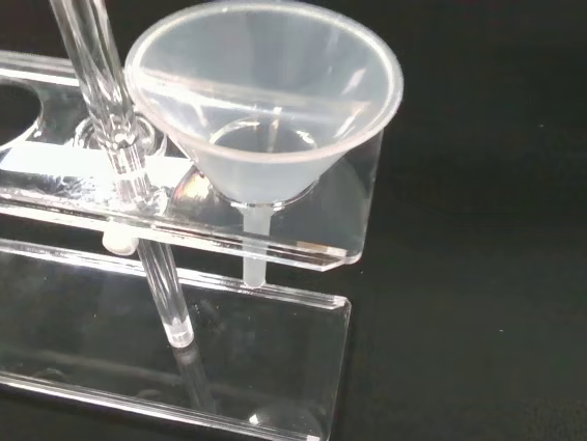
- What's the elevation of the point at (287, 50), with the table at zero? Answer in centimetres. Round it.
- Its height is 21 cm.
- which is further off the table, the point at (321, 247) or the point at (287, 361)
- It's the point at (321, 247).
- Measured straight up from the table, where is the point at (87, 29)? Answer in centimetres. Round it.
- Its height is 23 cm.
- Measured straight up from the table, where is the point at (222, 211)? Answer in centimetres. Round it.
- Its height is 17 cm.
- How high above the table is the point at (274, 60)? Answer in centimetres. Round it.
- It's 20 cm up.
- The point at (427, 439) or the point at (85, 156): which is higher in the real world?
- The point at (85, 156) is higher.
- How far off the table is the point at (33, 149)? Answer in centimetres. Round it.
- Its height is 18 cm.
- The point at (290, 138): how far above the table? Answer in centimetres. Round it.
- It's 18 cm up.
